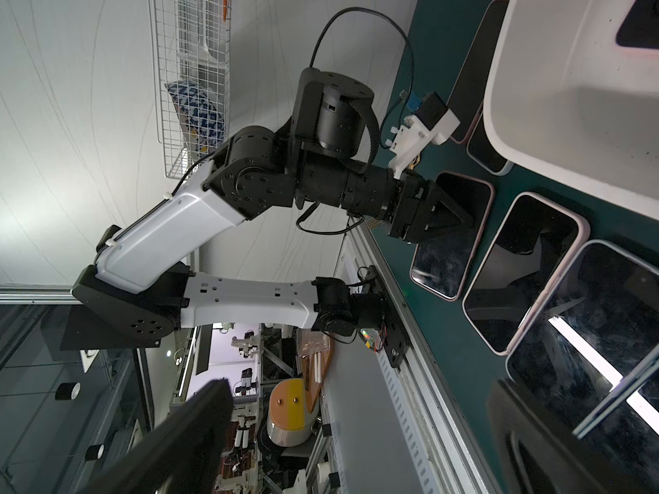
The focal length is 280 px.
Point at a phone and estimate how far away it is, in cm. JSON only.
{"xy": [541, 235], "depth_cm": 26.3}
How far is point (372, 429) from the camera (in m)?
0.541
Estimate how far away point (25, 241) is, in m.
0.612
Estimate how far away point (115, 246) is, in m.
0.302
